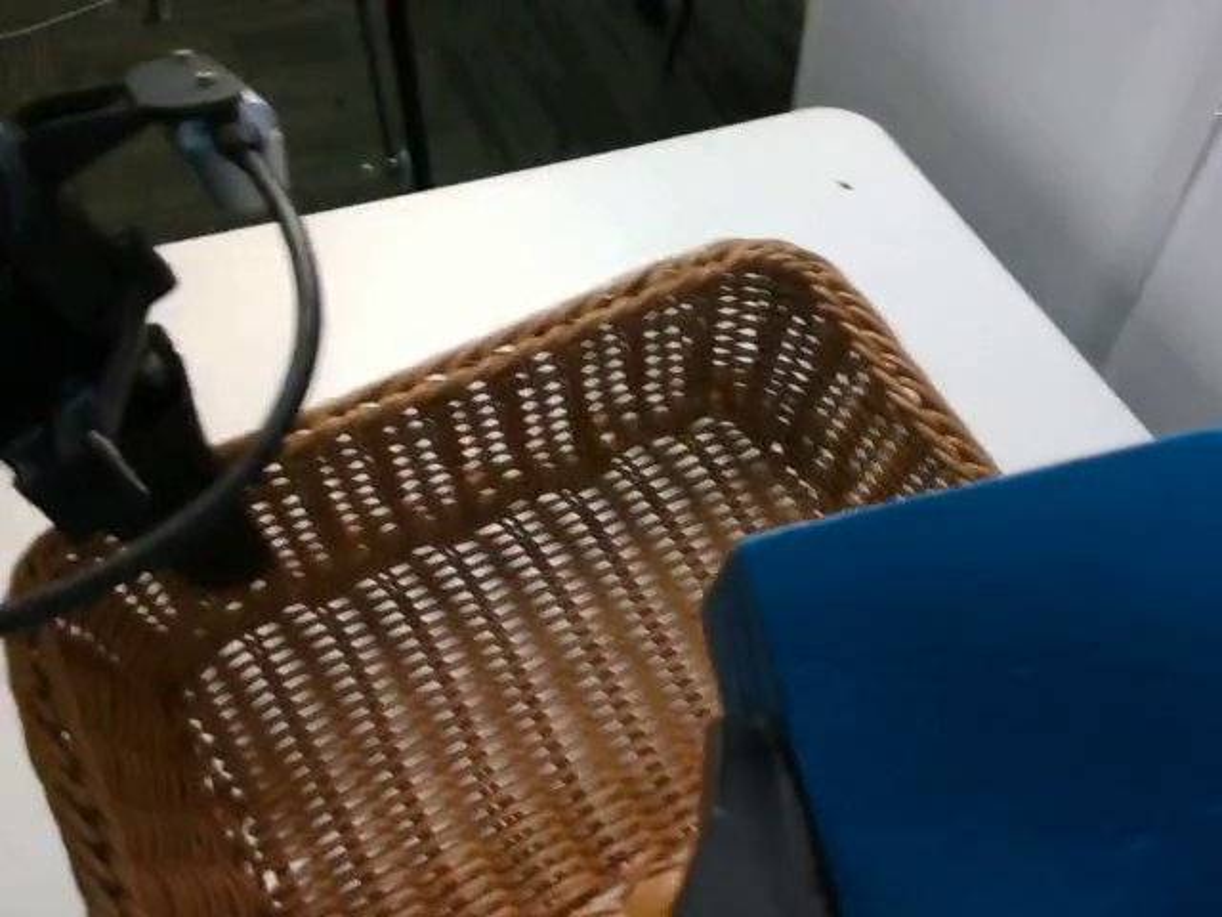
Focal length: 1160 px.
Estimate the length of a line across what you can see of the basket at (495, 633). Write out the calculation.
Real size ~ 21.2 cm
Opposite edges: (328, 406), (674, 865)
Apparent size = sqrt((674 - 328)**2 + (865 - 406)**2) = 575 px
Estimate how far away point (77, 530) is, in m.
0.296
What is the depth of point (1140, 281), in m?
0.686
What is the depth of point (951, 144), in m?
0.812
